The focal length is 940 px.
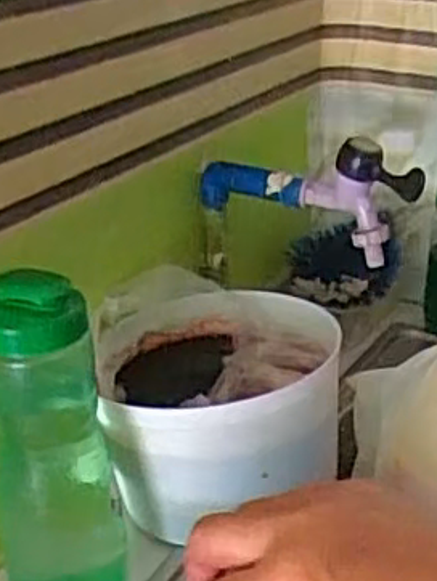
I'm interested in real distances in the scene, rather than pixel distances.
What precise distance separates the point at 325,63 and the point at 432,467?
1.565ft

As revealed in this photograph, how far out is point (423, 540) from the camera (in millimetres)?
360

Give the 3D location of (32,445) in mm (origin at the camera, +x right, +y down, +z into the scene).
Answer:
(-123, 104, 638)

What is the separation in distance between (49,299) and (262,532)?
0.281 m

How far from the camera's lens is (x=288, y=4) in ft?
3.243

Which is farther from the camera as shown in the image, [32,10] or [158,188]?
[158,188]

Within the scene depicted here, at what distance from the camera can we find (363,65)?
104.8cm

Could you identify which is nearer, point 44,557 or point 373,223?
point 44,557

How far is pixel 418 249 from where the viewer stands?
1.044 meters

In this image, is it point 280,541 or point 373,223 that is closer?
point 280,541

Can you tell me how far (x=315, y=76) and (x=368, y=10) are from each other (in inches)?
3.79

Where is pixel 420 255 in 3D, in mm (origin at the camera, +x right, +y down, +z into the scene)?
(226, -39, 1049)

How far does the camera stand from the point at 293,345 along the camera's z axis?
0.778 meters

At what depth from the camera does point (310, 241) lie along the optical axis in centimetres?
97.8

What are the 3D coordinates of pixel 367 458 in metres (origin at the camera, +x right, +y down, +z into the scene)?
(0.129, 0.146, 0.808)

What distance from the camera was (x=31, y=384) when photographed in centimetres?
64.5

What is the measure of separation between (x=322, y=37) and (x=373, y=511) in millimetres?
757

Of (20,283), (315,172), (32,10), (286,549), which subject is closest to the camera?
(286,549)

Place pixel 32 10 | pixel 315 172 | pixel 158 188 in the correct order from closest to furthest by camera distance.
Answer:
1. pixel 32 10
2. pixel 158 188
3. pixel 315 172

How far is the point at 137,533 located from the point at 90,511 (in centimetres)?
4.1

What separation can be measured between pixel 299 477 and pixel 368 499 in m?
0.341

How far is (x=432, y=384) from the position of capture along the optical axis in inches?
30.88

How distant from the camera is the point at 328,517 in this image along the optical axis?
0.359 m
